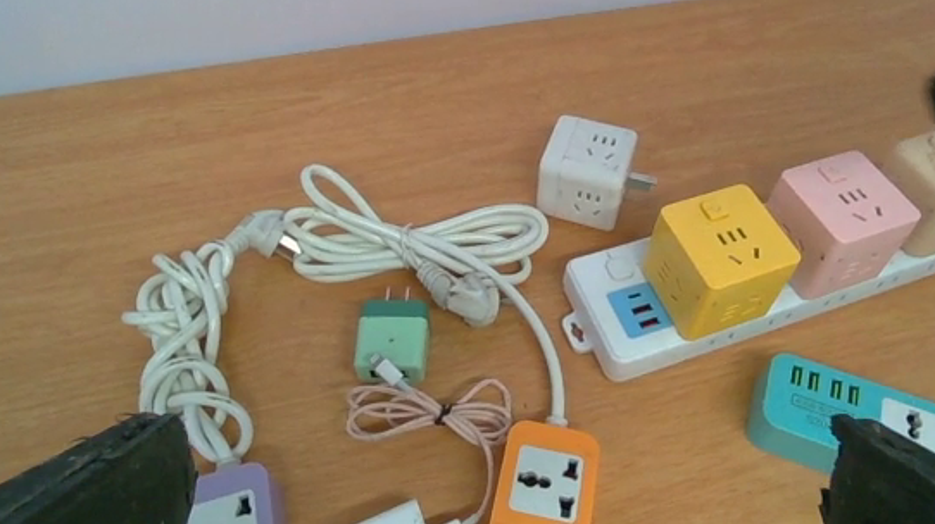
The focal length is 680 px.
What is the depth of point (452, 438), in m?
0.387
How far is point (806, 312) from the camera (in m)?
0.428
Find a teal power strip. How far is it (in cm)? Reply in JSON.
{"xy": [799, 393], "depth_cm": 37.4}
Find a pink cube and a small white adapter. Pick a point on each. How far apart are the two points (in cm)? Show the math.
Pink cube: at (840, 211), depth ≈ 38.2 cm
Small white adapter: at (587, 173), depth ≈ 44.6 cm
Difference across the image ≈ 13.9 cm
Depth difference = 44.6 - 38.2 = 6.4 cm
Straight-line distance = sqrt(difference across the image^2 + depth difference^2) = sqrt(13.9^2 + 6.4^2) = 15.3 cm
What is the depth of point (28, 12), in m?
0.534
